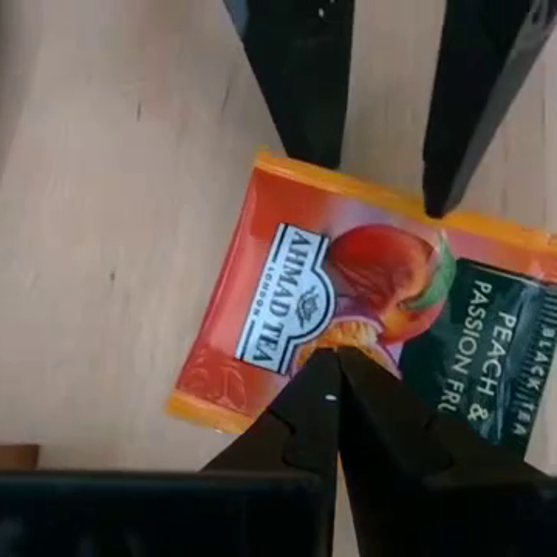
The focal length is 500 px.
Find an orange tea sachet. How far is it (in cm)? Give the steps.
Location: (353, 273)
Opposite edges: (217, 283), (547, 374)
Apparent size = √((547 − 217)² + (374 − 283)²) = 342 px
Actual size ≈ 7.8 cm
Depth = focal length × actual size / apparent size = 500 × 7.8 / 342 = 11.4 cm
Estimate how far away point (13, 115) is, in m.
0.139
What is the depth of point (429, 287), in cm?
11.7
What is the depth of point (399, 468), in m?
0.062
